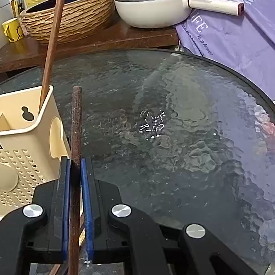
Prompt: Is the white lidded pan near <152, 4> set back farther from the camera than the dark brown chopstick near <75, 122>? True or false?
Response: true

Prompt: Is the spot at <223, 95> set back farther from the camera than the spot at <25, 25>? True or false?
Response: false

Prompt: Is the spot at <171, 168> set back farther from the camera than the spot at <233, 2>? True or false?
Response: false

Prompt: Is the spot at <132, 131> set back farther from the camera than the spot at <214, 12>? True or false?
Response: false

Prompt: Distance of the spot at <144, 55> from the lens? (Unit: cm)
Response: 61.5

